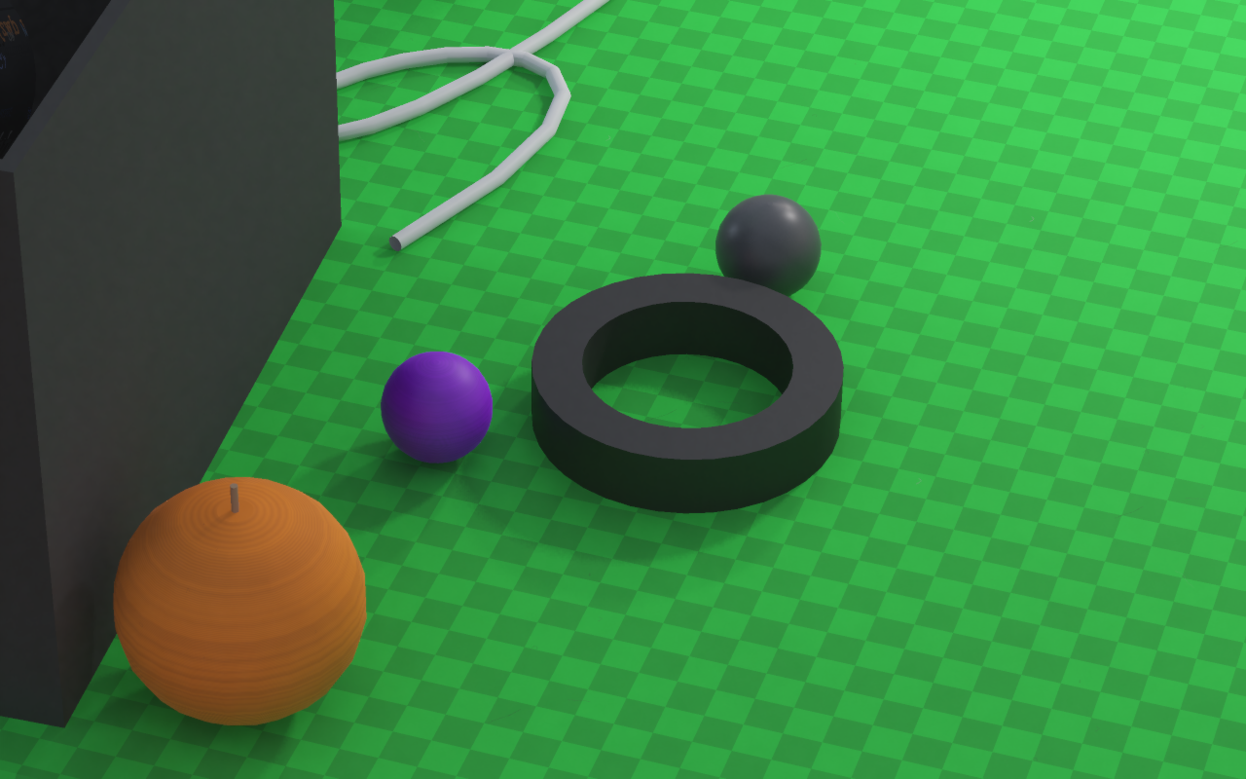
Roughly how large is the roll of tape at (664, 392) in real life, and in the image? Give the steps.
Actual span ≈ 11.0 cm
Edge pixels: (531, 392), (841, 392)
Span in pixels = 841 − 531 = 310 px
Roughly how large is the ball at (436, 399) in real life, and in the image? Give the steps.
Actual span ≈ 3.9 cm
Edge pixels: (436, 352), (436, 463)
Span in pixels = 463 − 352 = 111 px
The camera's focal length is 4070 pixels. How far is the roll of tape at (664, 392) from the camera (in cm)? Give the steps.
Distance from the camera = focal length × actual span ÷ span in pixels = 4070 × 11.0 ÷ 310 = 144.4 cm
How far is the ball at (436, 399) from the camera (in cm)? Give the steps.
Distance from the camera = focal length × actual span ÷ span in pixels = 4070 × 3.9 ÷ 111 = 143.0 cm
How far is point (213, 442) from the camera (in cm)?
145.1
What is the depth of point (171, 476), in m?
1.41
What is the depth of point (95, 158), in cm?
127.6
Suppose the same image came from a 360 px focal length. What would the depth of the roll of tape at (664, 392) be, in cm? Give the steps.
Distance from the camera = focal length × actual span ÷ span in pixels = 360 × 11.0 ÷ 310 = 12.8 cm
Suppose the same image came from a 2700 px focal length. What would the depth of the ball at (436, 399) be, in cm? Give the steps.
Distance from the camera = focal length × actual span ÷ span in pixels = 2700 × 3.9 ÷ 111 = 94.9 cm
